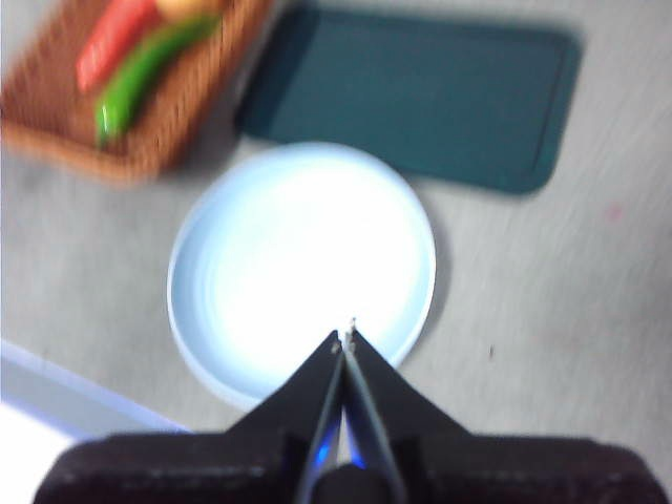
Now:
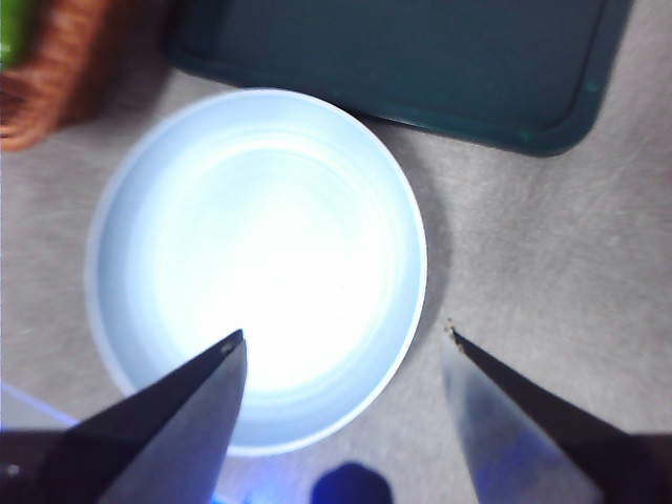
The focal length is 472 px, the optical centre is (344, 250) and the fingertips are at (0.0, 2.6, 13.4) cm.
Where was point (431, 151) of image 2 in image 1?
[437, 193]
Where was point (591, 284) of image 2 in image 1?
[556, 282]
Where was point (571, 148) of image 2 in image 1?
[537, 191]
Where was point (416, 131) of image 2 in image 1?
[427, 178]
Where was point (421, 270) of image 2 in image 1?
[430, 272]
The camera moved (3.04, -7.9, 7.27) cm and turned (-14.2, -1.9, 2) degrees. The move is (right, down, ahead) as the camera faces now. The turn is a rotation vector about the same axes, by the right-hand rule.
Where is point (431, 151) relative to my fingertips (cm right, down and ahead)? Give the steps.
Match in image 1: (437, 193)
Lens distortion: small
With the camera's turn undone = (437, 193) rotated by (14.2, 1.9, -2) degrees = (456, 63)
Shift in y = 63 - 151 = -88 px
Pixels from centre = 63 - 250 = -187 px
Depth = (focal length · move down - pixels from centre · move ahead) / shift = (472 · (-7.9) - (-187) · 7.27) / (-88) = (-3728.8 - (-1359.49)) / (-88) = -2369.31 / (-88) = 26.9 cm
Right of the camera = (x - centre x) · depth / focal length = (431 - 344) · 26.9 / 472 = 5.0 cm
Down from the camera = (y - centre y) · depth / focal length = (151 - 250) · 26.9 / 472 = -5.6 cm
Offset = (right, down, depth) - fingertips = (5.0, -5.6, 26.9) - (0.0, 2.6, 13.4) = (5.0, -8.2, 13.5) cm
Between the fingers? no
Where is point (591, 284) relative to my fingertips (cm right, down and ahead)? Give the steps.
Match in image 1: (556, 282)
Lens distortion: small
With the camera's turn undone = (556, 282) rotated by (14.2, 1.9, -2) degrees = (578, 156)
Shift in y = 156 - 284 = -128 px
Pixels from centre = 156 - 250 = -94 px
Depth = (focal length · move down - pixels from centre · move ahead) / shift = (472 · (-7.9) - (-94) · 7.27) / (-128) = (-3728.8 - (-683.38)) / (-128) = -3045.42 / (-128) = 23.8 cm
Right of the camera = (x - centre x) · depth / focal length = (591 - 344) · 23.8 / 472 = 12.5 cm
Down from the camera = (y - centre y) · depth / focal length = (284 - 250) · 23.8 / 472 = 1.7 cm
Offset = (right, down, depth) - fingertips = (12.5, 1.7, 23.8) - (0.0, 2.6, 13.4) = (12.5, -0.9, 10.4) cm
Between the fingers? no
